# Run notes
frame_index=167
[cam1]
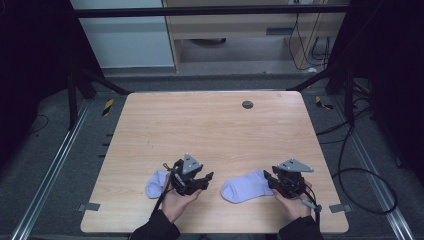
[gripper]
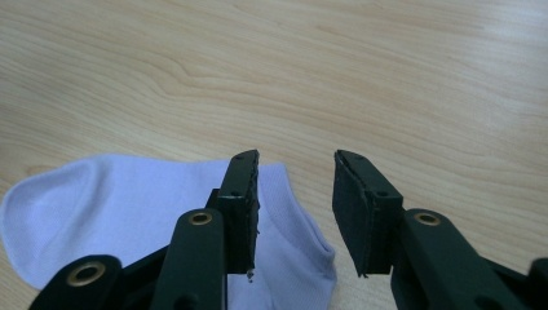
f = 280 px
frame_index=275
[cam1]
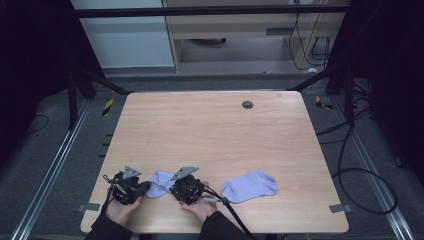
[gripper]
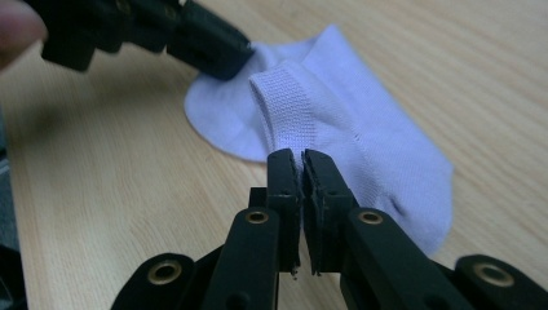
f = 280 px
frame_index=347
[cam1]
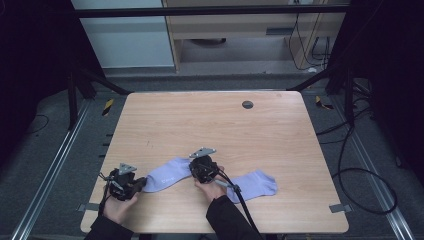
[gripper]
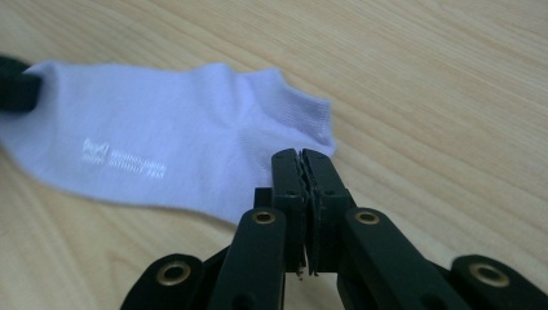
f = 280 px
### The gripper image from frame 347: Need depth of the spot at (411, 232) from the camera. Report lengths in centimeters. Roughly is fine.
11

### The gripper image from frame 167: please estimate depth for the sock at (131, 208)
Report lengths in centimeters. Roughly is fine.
16

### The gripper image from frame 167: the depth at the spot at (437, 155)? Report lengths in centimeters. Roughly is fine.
18

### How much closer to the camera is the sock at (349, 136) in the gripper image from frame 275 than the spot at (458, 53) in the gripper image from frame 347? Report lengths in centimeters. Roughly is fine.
6

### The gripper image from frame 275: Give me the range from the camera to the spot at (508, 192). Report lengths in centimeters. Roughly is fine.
11

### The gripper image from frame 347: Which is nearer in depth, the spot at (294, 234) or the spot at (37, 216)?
spot at (294, 234)

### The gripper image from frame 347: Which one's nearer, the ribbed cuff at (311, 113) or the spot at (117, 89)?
ribbed cuff at (311, 113)

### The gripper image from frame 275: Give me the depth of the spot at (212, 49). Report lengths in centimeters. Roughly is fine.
14

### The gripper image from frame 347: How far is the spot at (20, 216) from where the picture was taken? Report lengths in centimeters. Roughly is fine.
14

